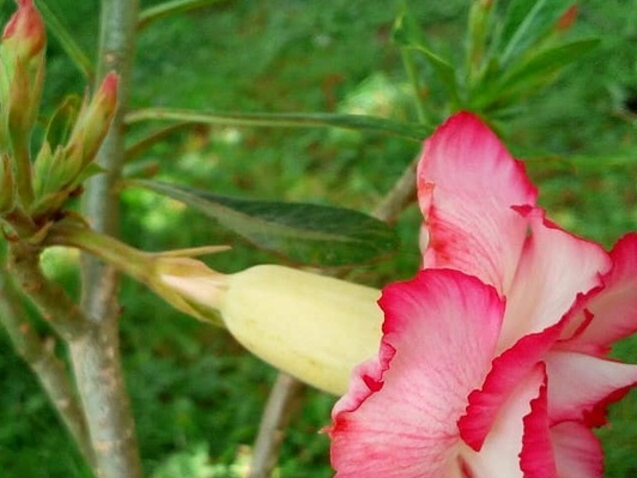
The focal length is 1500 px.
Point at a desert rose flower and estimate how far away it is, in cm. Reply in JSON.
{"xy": [461, 381], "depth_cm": 17.4}
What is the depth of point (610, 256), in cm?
18.3
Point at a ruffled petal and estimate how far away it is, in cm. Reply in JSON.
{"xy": [411, 397], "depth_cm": 17.2}
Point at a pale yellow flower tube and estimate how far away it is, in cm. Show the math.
Pixel: (285, 316)
Endpoints: (161, 273), (378, 348)
Size in pixels = √((378 − 161)² + (348 − 273)²) = 230 px
Actual size ≈ 3.0 cm
Distance from the camera = focal length × actual size / size in pixels = 1500 × 3.0 / 230 = 19.6 cm
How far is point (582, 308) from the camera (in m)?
0.181
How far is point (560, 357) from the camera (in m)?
0.188
